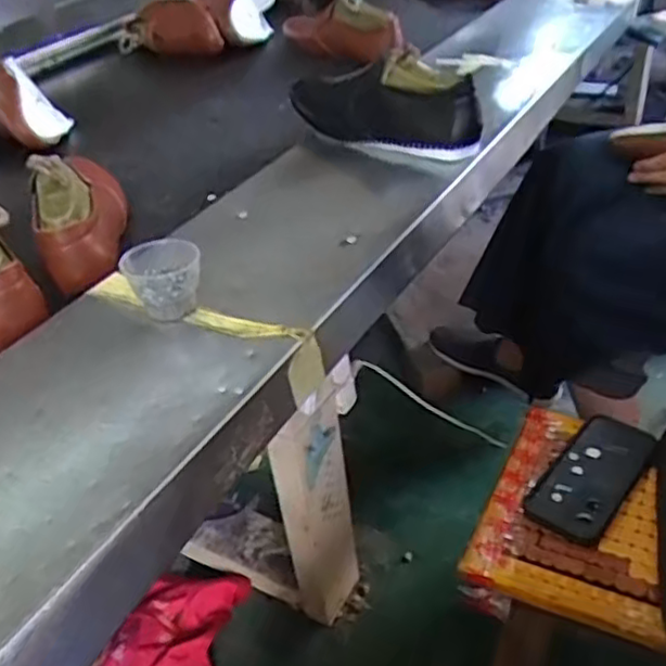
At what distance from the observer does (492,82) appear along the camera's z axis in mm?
1204

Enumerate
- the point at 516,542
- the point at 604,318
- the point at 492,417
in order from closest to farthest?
the point at 516,542
the point at 604,318
the point at 492,417

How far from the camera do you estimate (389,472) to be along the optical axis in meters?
1.347

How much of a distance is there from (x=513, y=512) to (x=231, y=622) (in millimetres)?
612

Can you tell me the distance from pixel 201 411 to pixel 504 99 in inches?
38.72

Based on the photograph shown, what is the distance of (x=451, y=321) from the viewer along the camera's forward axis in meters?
1.707

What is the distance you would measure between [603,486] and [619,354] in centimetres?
33.7

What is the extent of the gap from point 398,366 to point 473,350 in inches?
6.88

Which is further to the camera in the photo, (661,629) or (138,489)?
(661,629)

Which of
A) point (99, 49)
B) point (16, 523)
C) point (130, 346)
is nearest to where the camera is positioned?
point (16, 523)

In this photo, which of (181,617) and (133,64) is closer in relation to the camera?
(181,617)

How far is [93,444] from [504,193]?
183.4cm

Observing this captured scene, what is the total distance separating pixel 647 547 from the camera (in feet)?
2.202

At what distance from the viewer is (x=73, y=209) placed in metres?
0.730

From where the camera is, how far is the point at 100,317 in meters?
0.639

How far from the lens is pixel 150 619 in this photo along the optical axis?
1.145 m

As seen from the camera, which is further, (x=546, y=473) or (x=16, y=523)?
(x=546, y=473)

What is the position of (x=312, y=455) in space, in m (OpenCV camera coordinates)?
(-0.024, 0.152, 0.899)

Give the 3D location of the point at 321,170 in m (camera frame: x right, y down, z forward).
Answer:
(-0.013, -0.188, 0.849)

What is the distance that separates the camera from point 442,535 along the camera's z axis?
1.294m

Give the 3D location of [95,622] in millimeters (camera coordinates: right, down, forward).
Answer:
(-139, 170, 431)

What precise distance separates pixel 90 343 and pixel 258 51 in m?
0.967

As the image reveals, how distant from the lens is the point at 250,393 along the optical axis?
53.4 cm
